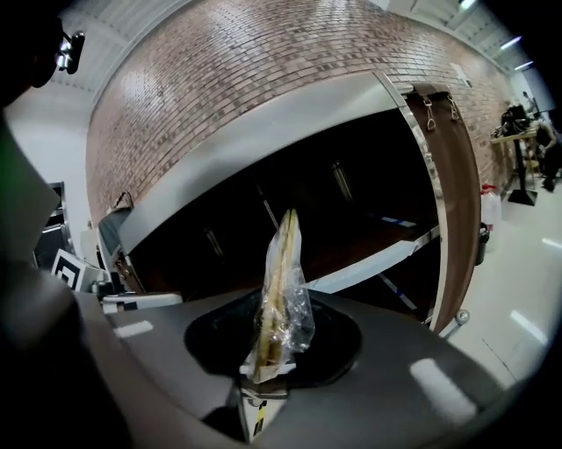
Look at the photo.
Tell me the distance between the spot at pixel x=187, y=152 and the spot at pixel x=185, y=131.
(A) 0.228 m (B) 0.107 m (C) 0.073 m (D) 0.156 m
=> D
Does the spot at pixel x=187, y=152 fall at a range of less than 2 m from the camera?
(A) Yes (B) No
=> A
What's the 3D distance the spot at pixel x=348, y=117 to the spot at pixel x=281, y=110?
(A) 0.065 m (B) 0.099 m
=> B
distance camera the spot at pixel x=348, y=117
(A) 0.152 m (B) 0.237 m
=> A
